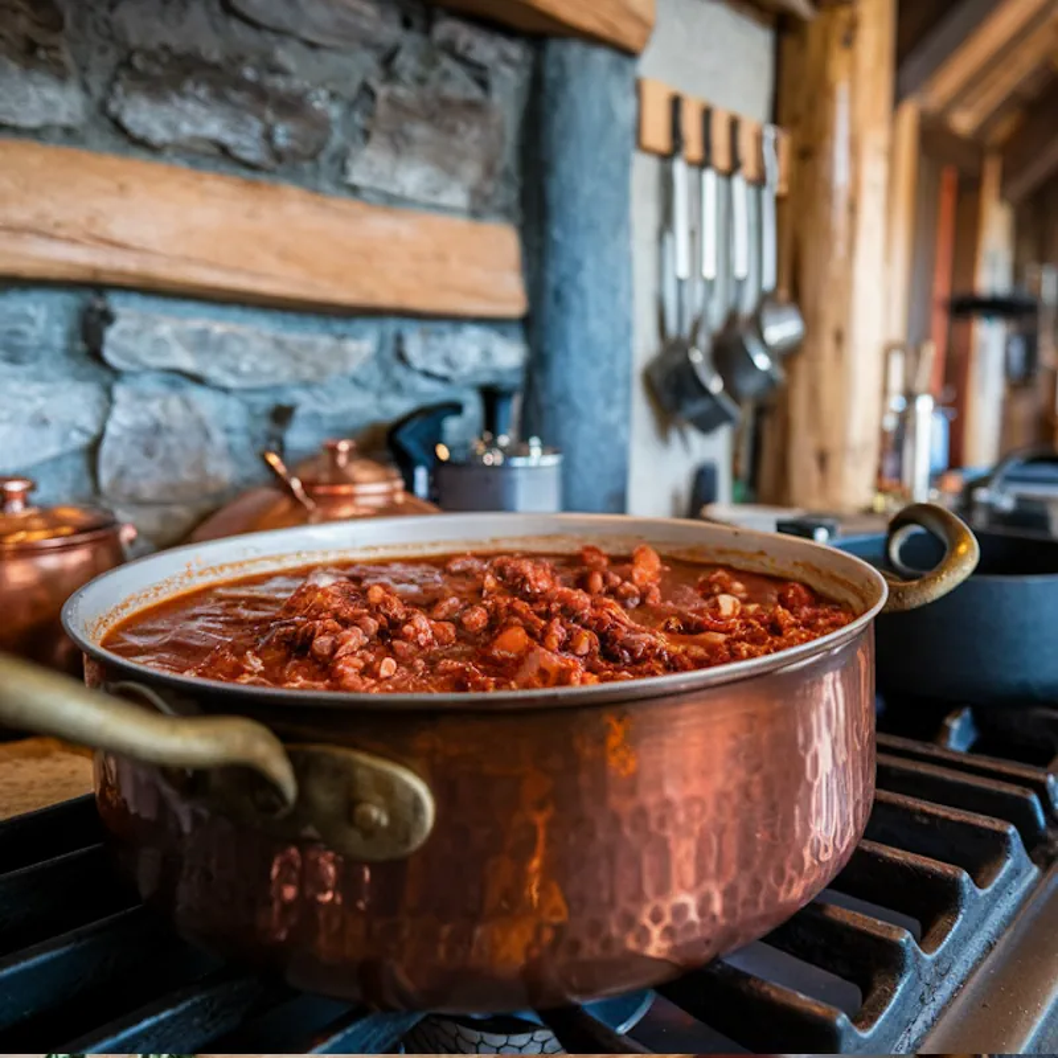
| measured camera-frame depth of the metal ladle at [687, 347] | 1.55m |
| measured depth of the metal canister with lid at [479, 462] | 1.18m |
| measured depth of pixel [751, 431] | 1.81m |
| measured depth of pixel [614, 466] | 1.41m |
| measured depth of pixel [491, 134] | 1.30m |
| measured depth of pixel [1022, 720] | 0.91m |
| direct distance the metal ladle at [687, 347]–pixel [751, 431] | 0.30m |
